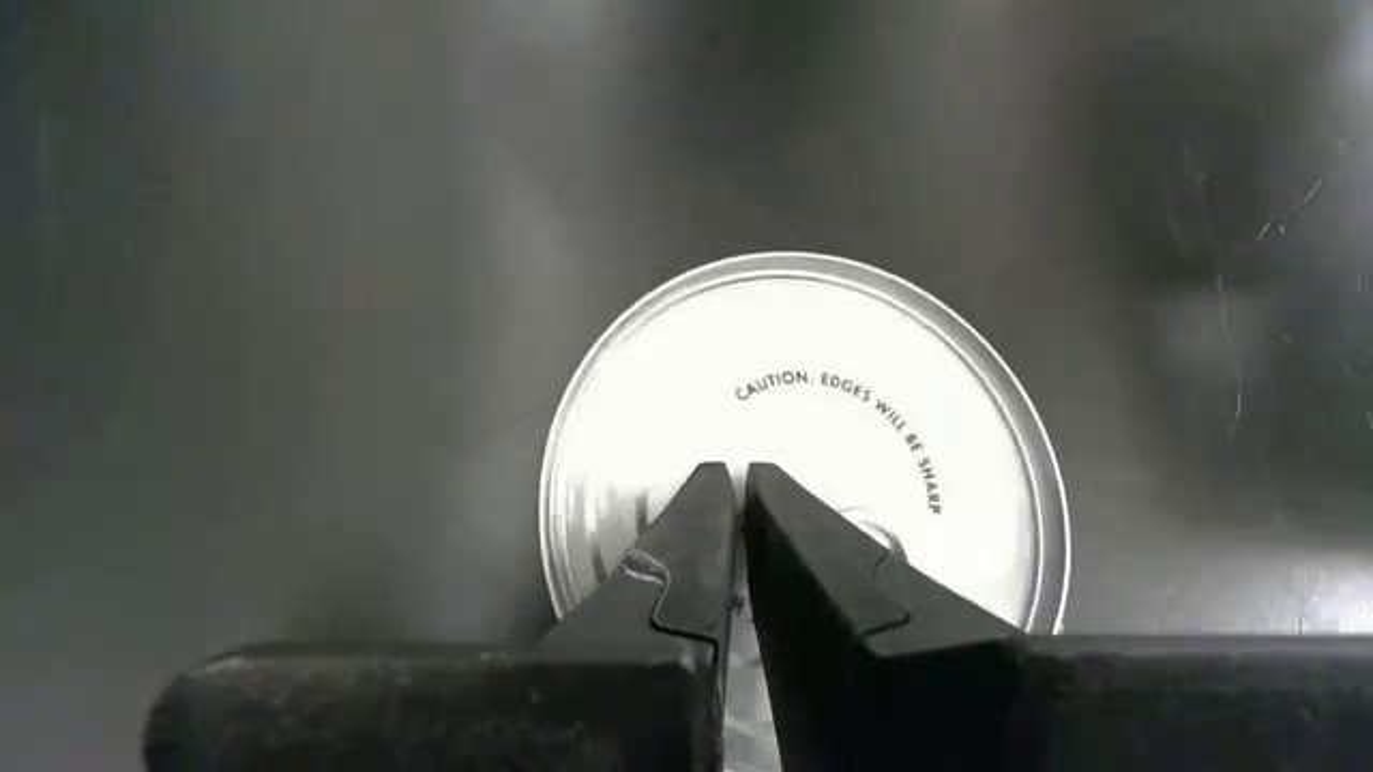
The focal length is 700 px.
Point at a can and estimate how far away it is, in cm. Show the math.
Location: (788, 361)
Edges: (552, 430), (1050, 446)
Size in pixels = √((1050 - 552)² + (446 - 430)²) = 498 px
True size ≈ 10.8 cm
Distance = focal length × true size / size in pixels = 700 × 10.8 / 498 = 15.2 cm
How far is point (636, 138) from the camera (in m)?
0.16
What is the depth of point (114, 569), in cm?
12.2
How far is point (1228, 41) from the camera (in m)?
0.20
